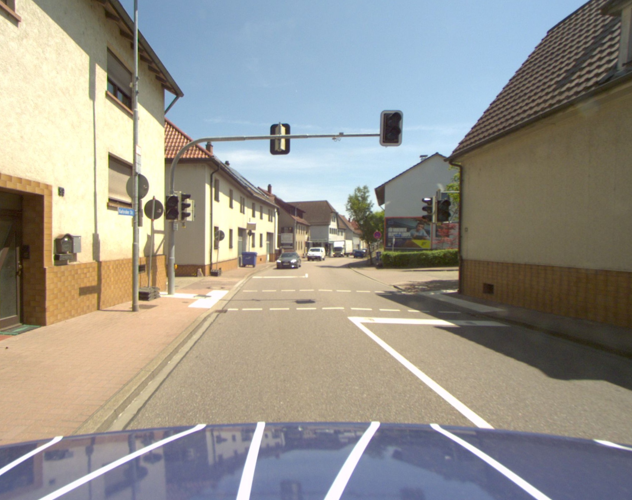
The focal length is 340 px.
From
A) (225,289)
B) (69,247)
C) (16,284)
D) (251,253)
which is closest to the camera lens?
(16,284)

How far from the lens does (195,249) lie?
1694 cm

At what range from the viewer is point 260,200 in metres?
32.0

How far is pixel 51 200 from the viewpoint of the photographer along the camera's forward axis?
5552 mm

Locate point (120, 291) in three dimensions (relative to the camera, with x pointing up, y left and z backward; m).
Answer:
(-1.07, 5.07, -8.01)

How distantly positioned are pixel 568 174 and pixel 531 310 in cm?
334

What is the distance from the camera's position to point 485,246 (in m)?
11.1

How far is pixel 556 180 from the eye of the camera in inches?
343

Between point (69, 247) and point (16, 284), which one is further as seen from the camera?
point (69, 247)

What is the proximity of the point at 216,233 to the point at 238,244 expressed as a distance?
18.3 ft

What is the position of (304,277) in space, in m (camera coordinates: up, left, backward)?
(-1.52, 0.77, -18.42)

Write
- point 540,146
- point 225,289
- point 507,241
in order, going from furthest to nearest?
point 225,289
point 507,241
point 540,146

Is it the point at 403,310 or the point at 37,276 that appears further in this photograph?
the point at 403,310

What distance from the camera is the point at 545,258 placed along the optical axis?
900 cm

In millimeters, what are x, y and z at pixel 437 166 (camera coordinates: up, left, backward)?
(6922, -9705, -30225)

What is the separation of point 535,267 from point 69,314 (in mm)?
10714

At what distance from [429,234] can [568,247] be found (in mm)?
22337

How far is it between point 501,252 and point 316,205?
6738 cm

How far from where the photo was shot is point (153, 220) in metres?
9.12

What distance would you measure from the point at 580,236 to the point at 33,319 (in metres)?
11.0

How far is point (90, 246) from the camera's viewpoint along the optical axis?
6789 millimetres

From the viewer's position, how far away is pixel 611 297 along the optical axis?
24.8 feet
